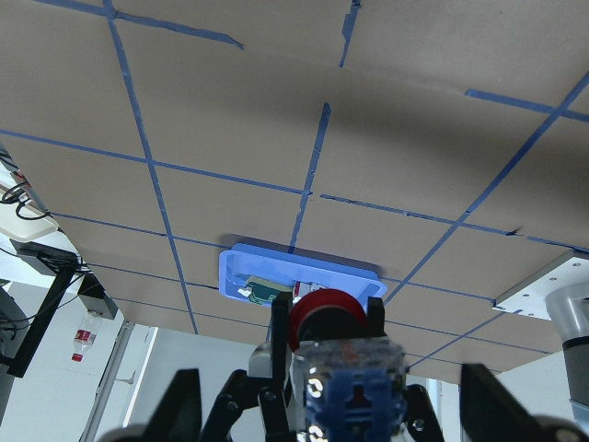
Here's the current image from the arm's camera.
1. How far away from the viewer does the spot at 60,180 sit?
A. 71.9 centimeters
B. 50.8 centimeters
A
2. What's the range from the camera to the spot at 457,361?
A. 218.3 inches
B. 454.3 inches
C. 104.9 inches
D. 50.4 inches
D
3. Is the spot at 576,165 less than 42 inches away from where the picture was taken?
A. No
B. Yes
B
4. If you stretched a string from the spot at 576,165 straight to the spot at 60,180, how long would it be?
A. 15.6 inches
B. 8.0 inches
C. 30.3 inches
C
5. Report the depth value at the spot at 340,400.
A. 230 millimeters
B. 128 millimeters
B
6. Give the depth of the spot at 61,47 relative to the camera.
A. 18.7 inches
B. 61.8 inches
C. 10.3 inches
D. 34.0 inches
A
